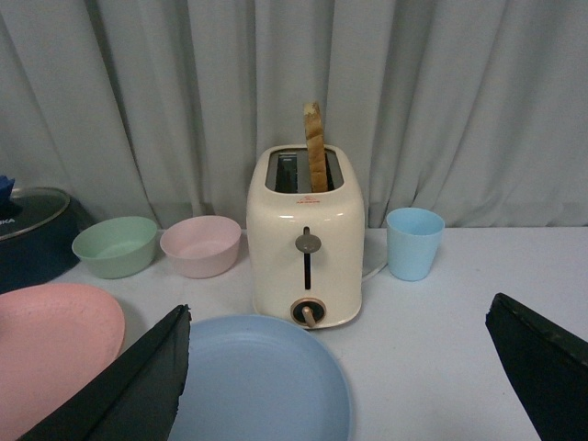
[request] by how far is the light blue plate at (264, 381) above or below the gripper axis in the wrist cam image
A. up: 25.8 cm
B. down: 25.8 cm
[reply] B.
[request] How far from the tips of my gripper is the toaster?
A. 50.3 cm
B. 25.5 cm
C. 99.0 cm
[reply] B.
[request] How far ahead, along the approach direction, is the light blue plate from the gripper fingers?
A. 8.3 cm
B. 34.1 cm
C. 4.1 cm
D. 16.8 cm
[reply] D.
[request] Measure the sideways offset of the light blue plate from the jaws.
A. right: 4.0 cm
B. left: 4.0 cm
[reply] B.
